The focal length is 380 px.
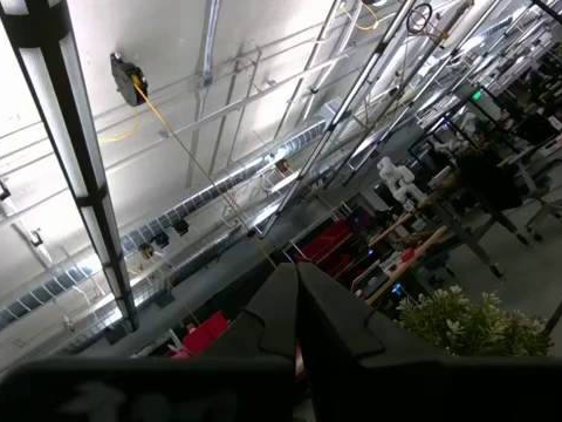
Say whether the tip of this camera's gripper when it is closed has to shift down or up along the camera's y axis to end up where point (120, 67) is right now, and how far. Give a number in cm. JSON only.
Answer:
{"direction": "up", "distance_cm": 96.9}

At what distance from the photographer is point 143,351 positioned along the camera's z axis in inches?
186.76

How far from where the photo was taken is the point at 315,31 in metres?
3.78

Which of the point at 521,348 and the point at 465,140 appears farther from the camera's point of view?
the point at 465,140

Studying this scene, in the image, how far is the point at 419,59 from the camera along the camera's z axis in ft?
15.83

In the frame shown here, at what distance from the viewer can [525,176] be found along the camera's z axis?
12.181 ft

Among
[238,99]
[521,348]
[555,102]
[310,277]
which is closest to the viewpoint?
[310,277]

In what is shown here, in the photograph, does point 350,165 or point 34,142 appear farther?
point 350,165

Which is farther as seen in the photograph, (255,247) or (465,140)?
(255,247)

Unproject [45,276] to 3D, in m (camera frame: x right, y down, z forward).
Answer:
(-2.452, 0.676, 3.753)

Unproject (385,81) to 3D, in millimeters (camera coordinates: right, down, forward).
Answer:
(1361, -1692, 5040)

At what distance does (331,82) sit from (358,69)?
0.48 metres

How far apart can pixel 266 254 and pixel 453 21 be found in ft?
11.88

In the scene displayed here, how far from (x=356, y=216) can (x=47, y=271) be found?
3856 millimetres

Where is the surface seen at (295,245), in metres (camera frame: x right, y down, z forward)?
(0.197, 0.489, 5.378)

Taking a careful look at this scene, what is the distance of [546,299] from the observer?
2.66 m

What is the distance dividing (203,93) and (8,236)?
209.5 centimetres

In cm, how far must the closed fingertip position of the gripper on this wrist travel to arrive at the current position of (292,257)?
536.5

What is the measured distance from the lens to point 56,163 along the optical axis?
2873 millimetres

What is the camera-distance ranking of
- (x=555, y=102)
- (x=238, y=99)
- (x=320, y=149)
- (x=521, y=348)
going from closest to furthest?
(x=521, y=348) → (x=555, y=102) → (x=238, y=99) → (x=320, y=149)

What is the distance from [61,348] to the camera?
4.56 m

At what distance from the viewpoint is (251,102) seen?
3.97 meters

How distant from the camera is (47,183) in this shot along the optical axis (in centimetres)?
296.8

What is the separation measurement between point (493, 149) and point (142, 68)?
11.063 ft

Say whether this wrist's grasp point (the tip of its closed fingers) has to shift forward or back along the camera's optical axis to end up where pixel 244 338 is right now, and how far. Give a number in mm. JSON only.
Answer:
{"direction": "back", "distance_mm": 47}

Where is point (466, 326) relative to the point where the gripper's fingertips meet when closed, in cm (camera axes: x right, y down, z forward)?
(18.3, 9.7, 28.2)

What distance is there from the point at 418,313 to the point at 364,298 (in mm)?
2282
